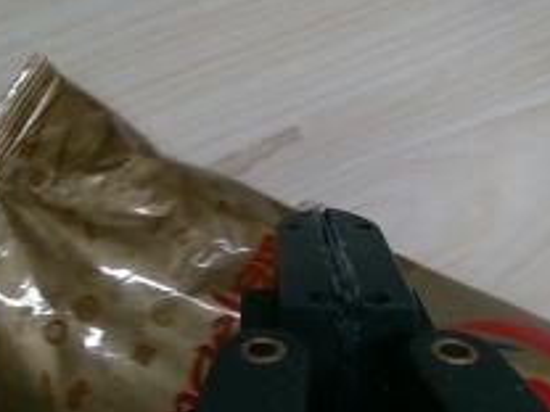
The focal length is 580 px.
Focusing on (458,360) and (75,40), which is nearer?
(458,360)

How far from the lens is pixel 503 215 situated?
177 mm

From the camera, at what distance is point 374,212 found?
0.178 meters

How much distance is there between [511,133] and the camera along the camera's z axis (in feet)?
0.626

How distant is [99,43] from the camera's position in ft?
0.683

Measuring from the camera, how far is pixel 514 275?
0.169 m

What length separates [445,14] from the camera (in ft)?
0.700

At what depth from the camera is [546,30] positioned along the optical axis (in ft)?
0.690

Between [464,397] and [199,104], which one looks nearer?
[464,397]

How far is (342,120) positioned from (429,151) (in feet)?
0.100

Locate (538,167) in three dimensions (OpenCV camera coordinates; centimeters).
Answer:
(8.5, -1.2, 18.5)

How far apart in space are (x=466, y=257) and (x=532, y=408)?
0.115 meters

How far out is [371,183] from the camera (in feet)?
0.599

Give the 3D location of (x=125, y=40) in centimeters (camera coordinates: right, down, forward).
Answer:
(-5.4, -6.0, 20.9)

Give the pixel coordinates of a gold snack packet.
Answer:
(109, 289)

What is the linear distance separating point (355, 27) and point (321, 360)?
6.30 inches

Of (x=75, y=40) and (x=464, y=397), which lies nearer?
(x=464, y=397)
